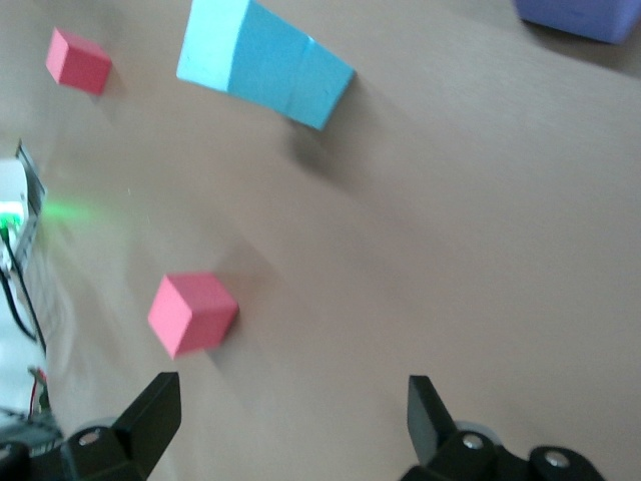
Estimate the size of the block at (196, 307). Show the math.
Actual size: about 8.1 cm
Endpoints: (156, 334), (225, 288)
Size in pixels = sqrt((225 - 156)^2 + (334 - 288)^2) = 83 px
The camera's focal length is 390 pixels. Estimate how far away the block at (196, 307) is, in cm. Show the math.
Depth = focal length * actual size / size in pixels = 390 * 8.1 / 83 = 38.1 cm
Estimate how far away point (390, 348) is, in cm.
31.8
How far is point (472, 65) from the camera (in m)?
0.280
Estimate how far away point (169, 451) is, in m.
0.501
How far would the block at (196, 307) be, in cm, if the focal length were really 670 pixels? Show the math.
Depth = focal length * actual size / size in pixels = 670 * 8.1 / 83 = 65.4 cm
